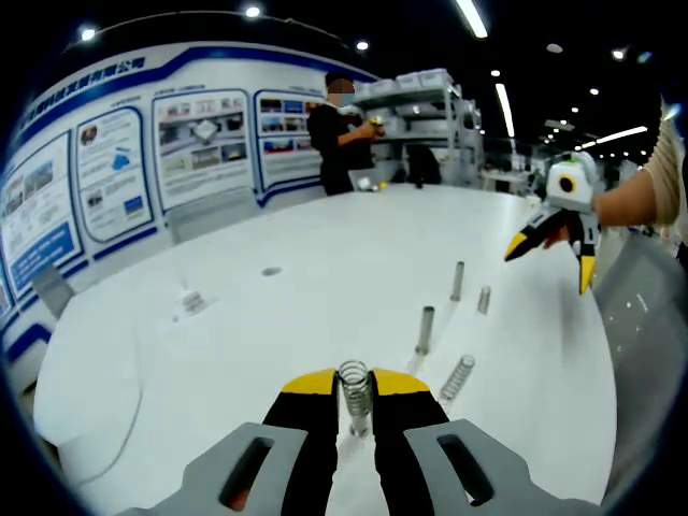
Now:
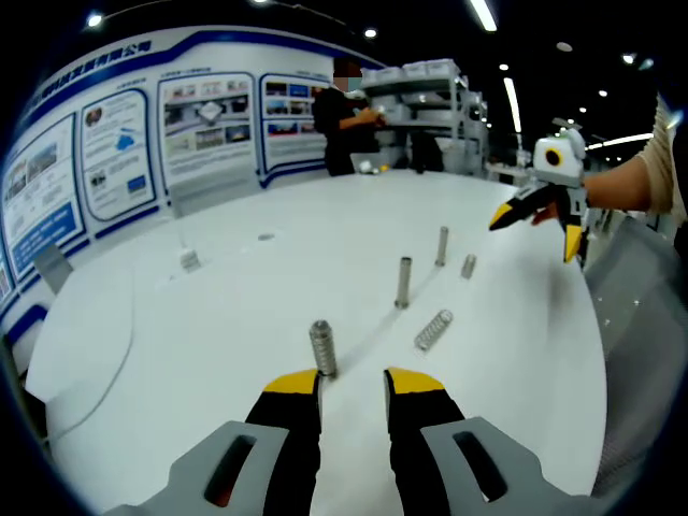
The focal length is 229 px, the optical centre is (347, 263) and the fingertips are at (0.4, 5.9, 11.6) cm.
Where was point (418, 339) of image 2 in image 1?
[444, 390]
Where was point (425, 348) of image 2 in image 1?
[450, 397]
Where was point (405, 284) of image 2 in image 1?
[427, 334]
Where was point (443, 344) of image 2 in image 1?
[466, 389]
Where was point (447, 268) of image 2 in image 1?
[463, 302]
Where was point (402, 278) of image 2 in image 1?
[424, 328]
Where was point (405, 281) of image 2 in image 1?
[427, 331]
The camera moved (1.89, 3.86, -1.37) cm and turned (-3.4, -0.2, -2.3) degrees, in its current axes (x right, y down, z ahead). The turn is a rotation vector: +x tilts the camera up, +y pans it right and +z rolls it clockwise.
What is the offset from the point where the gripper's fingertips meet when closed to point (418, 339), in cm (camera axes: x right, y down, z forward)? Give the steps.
Match in image 1: (444, 390)
Lens distortion: too large to triangulate
Depth by eye ~ 19.2 cm
Right of the camera ~ 6.4 cm
Down from the camera ~ 6.9 cm
Offset = (right, down, depth) - fingertips = (6.4, 6.9, 19.2) - (0.4, 5.9, 11.6) = (6.0, 1.0, 7.6) cm
If I closed now, would that point be between the fingertips? no
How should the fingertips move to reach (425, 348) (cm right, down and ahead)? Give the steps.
Match in image 1: (450, 397)
Lens distortion: too large to triangulate
Depth by eye ~ 18.7 cm
Right of the camera ~ 7.0 cm
Down from the camera ~ 7.7 cm
Offset = (right, down, depth) - fingertips = (7.0, 7.7, 18.7) - (0.4, 5.9, 11.6) = (6.6, 1.8, 7.1) cm
If I closed now, would that point be between the fingertips? no
